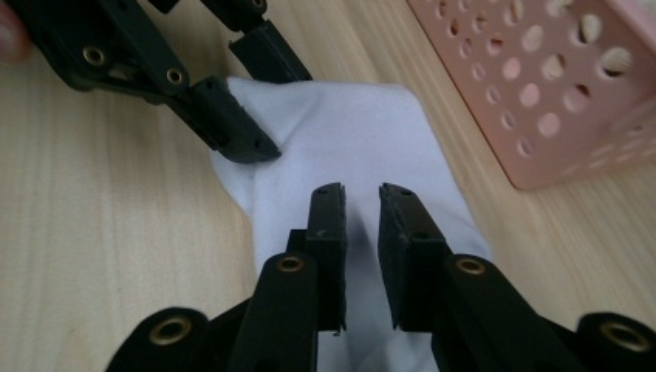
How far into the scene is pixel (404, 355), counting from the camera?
0.09 meters
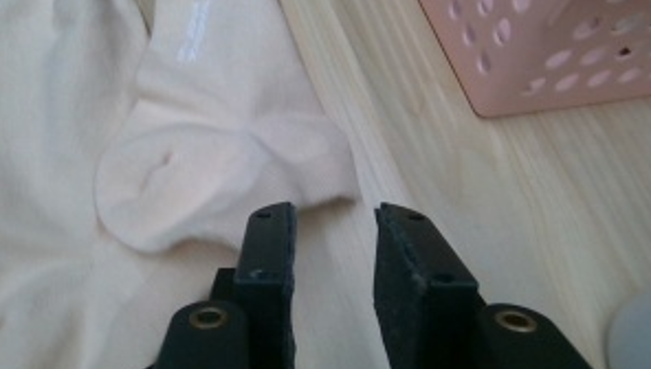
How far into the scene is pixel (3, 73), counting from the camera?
0.19 meters
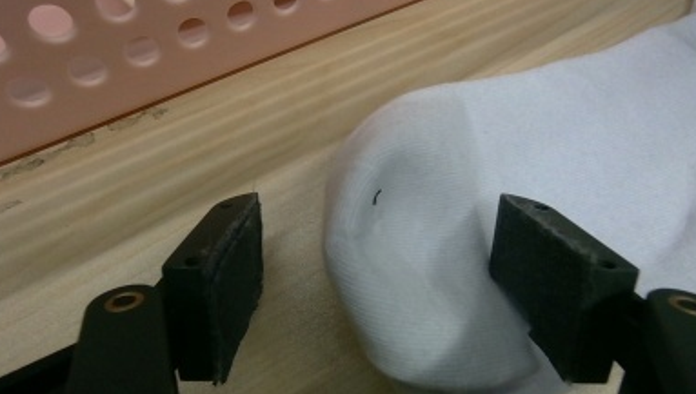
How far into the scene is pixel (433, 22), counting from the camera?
0.15 meters
